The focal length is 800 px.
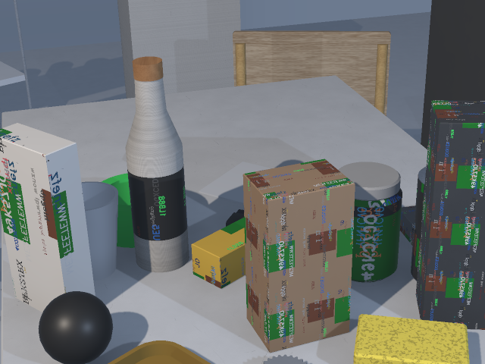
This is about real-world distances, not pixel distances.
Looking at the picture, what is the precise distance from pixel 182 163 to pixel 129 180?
5.9 centimetres

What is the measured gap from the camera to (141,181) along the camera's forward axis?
2.736 feet

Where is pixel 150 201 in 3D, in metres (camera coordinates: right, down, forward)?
(-0.097, 0.020, 0.841)

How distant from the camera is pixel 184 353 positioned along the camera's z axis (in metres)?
0.726

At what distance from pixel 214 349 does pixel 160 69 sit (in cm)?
28.0

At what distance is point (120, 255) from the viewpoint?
36.01 inches

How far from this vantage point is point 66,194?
2.431 feet

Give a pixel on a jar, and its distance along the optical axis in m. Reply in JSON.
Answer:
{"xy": [374, 220], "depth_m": 0.812}

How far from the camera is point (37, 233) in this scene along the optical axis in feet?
2.510

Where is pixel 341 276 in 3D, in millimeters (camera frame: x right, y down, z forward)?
(91, 87, 740)

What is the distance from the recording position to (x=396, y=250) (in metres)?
0.848

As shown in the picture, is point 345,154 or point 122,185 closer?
point 122,185

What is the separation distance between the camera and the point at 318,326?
754mm

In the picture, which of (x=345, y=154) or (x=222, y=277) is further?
(x=345, y=154)

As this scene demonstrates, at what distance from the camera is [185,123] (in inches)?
50.51

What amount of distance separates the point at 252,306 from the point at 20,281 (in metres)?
0.244

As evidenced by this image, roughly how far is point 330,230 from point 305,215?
3.2cm

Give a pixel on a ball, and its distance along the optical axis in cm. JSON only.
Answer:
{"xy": [75, 327], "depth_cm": 70.1}

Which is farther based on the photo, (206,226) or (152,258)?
(206,226)
